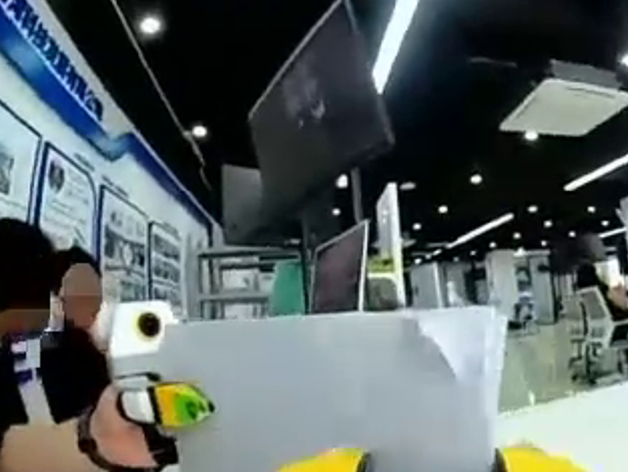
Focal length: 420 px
(1) Let me know the depth of the surface at (149,33).
Solution: about 2.66 m
(2) Could you estimate how far the surface at (486,21) is from the camera?
Solution: about 2.48 m
(3) Which one's nearer, the surface at (171,157) or the surface at (386,256)?
Solution: the surface at (386,256)
